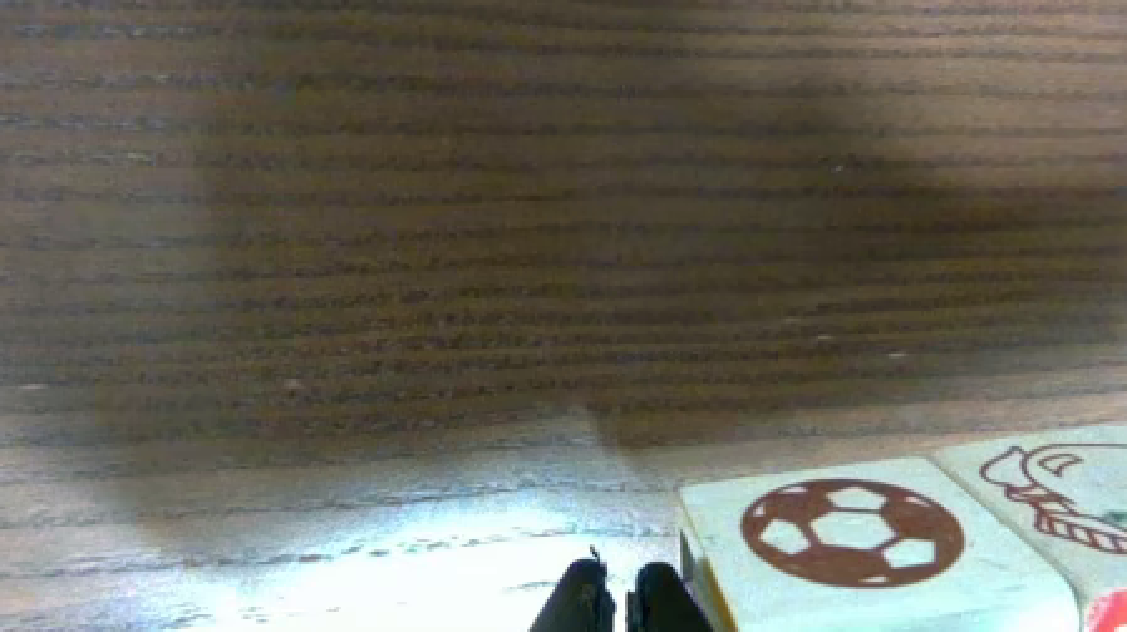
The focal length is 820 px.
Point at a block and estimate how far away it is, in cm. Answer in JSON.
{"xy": [894, 618], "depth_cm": 7.2}
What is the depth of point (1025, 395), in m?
0.139
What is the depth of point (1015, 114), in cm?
13.0
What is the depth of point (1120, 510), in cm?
8.6
